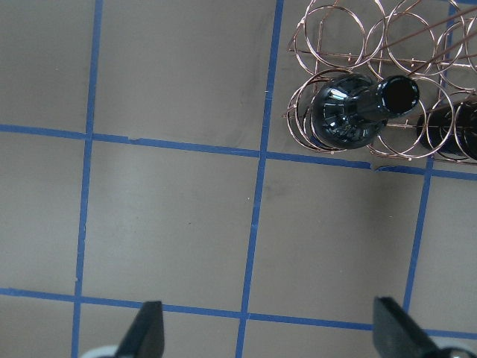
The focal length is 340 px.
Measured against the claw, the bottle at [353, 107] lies right.
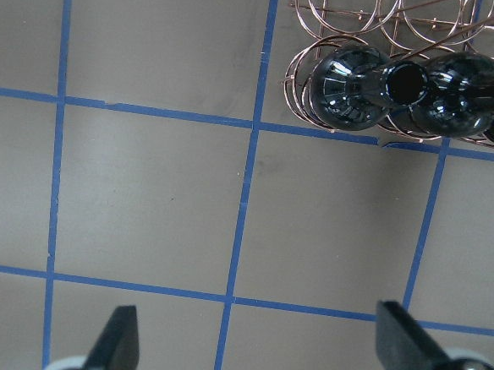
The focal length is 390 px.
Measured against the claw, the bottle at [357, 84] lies right.
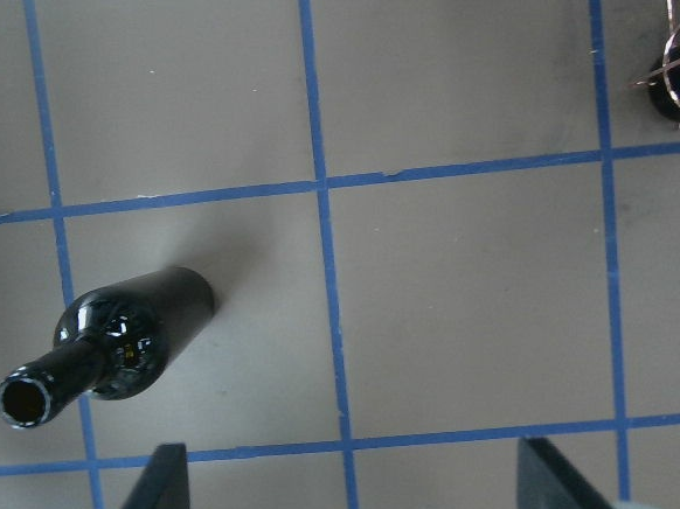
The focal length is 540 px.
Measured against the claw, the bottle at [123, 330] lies left.
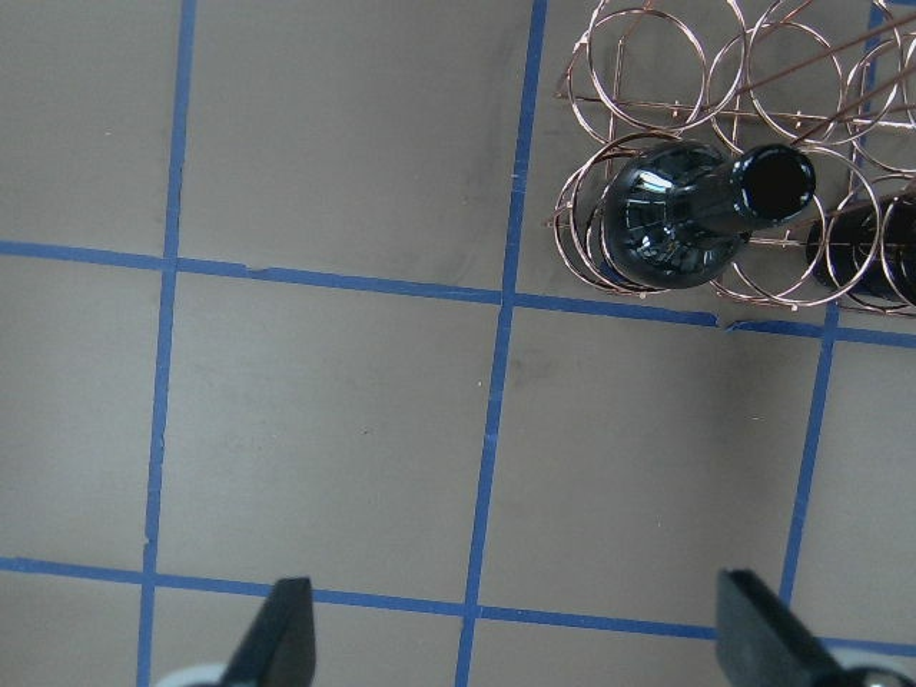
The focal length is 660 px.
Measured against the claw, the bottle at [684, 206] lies right.
